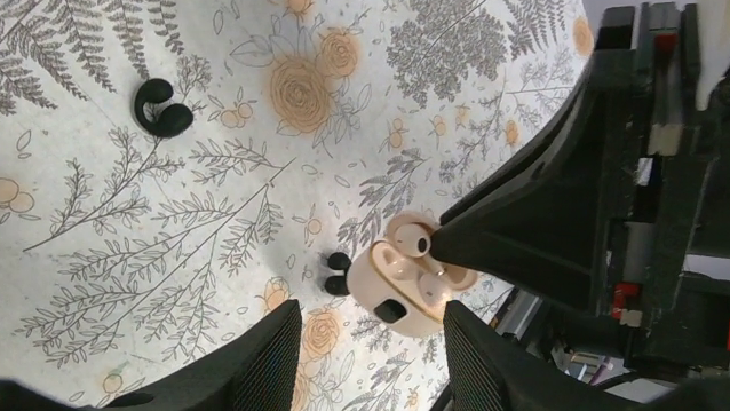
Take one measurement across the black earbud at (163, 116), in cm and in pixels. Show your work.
True span ~ 2.7 cm
Edges: (140, 86), (178, 134)
Span in pixels = sqrt((178 - 140)**2 + (134 - 86)**2) = 61 px
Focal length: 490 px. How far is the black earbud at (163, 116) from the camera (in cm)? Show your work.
Distance = focal length * true span / span in pixels = 490 * 2.7 / 61 = 21.7 cm
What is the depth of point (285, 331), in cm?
12.0
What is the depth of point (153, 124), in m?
0.228
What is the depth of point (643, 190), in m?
0.157
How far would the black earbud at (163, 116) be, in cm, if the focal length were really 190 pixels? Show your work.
Distance = focal length * true span / span in pixels = 190 * 2.7 / 61 = 8.4 cm
